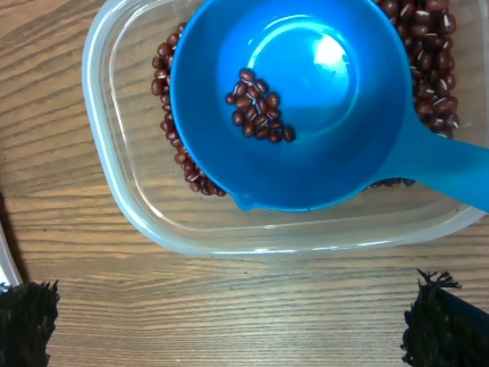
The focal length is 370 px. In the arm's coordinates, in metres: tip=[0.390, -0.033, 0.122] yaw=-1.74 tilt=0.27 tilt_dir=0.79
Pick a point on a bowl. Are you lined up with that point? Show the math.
Bowl: pixel (154, 210)
Going straight down, the gripper lands at: (268, 216)
Gap right in the picture ≈ -0.052 m
Gap up in the picture ≈ -0.005 m
Picture right, in the arm's axes = (cos(yaw), sin(yaw)) = (cos(-1.74), sin(-1.74)) = (-0.168, -0.986)
Picture up, in the arm's axes = (-sin(yaw), cos(yaw)) = (0.986, -0.168)
Move = gap right × picture right + gap up × picture up = -0.052 × (-0.168, -0.986) + (-0.005) × (0.986, -0.168) = (0.004, 0.052) m
Target = tip + move = (0.390, -0.033) + (0.004, 0.052) = (0.394, 0.019) m
Length of the move = √(0.004² + 0.052²) = 0.052 m
Lined up (within 0.02 m)? 0.052 ≥ 0.02, so no
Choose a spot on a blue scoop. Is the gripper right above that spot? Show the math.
Blue scoop: pixel (291, 25)
Going straight down, the gripper lands at: (268, 216)
Gap right in the picture ≈ 0.003 m
Gap up in the picture ≈ 0.075 m
Picture right, in the arm's axes = (cos(yaw), sin(yaw)) = (cos(-1.74), sin(-1.74)) = (-0.168, -0.986)
Picture up, in the arm's axes = (-sin(yaw), cos(yaw)) = (0.986, -0.168)
Move = gap right × picture right + gap up × picture up = 0.003 × (-0.168, -0.986) + 0.075 × (0.986, -0.168) = (0.073, -0.016) m
Target = tip + move = (0.390, -0.033) + (0.073, -0.016) = (0.463, -0.049) m
Length of the move = √(0.073² + (-0.016)²) = 0.075 m
Lined up (within 0.02 m)? 0.075 ≥ 0.02, so no
